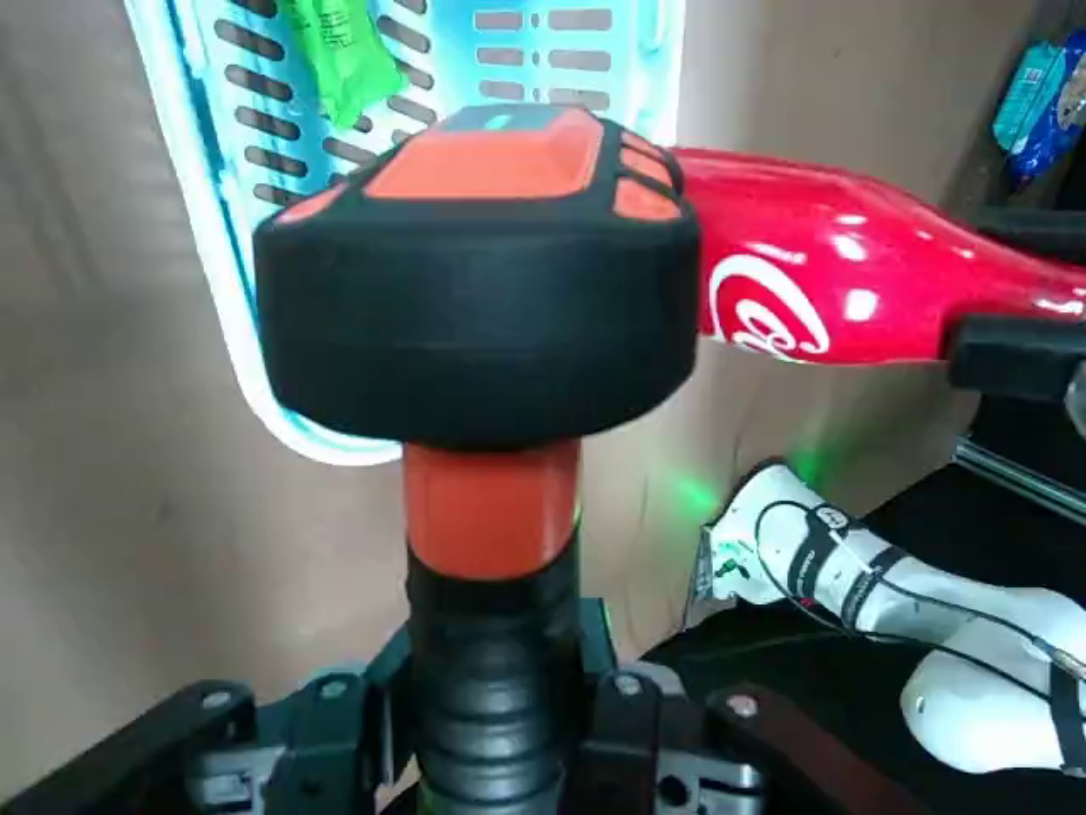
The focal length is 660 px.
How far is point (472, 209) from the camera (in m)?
0.078
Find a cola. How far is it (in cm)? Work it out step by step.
Location: (830, 287)
Endpoints: (859, 365), (887, 185)
Apparent size = sqrt((887 - 859)**2 + (365 - 185)**2) = 182 px
True size ~ 3.7 cm
Depth = focal length * true size / apparent size = 660 * 3.7 / 182 = 13.4 cm
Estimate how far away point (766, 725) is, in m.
0.096
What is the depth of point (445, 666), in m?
0.109
